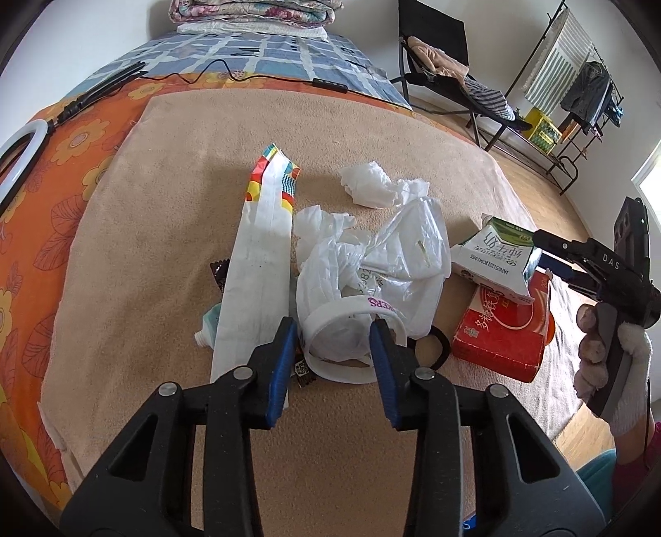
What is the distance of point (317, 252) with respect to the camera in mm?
127

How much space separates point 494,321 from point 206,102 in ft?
1.316

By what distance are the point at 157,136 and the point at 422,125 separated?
1.318 ft

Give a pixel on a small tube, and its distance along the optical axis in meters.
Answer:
[208,324], 0.128 meters

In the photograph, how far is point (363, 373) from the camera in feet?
0.493

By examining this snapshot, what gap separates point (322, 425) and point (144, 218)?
0.198m

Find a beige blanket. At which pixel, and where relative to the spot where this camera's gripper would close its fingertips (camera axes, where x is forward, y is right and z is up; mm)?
[186, 206], offset (48, -117, 79)

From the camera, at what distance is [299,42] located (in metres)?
0.694

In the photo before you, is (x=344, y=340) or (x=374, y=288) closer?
(x=344, y=340)

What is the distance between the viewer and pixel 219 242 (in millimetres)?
172

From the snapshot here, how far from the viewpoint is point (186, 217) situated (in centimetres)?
17.3

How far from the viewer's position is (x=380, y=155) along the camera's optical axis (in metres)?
0.293

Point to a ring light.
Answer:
(16, 152)

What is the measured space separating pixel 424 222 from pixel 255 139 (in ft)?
0.631

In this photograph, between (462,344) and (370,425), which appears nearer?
(370,425)

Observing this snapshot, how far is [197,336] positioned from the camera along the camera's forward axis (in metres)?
0.129

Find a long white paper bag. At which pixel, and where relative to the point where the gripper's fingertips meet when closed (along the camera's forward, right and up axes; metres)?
(260, 269), offset (0.013, -0.041, 0.030)

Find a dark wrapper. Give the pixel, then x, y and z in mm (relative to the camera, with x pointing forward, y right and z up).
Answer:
(218, 271), at (144, -68, -6)

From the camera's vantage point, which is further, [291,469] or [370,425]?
[370,425]

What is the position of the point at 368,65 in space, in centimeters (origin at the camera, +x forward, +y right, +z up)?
(69.0, 12.8, 68.3)

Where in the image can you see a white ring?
(330, 367)

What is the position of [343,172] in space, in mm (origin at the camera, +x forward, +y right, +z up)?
(219, 11, 79)

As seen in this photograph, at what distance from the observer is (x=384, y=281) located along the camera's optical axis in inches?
5.82
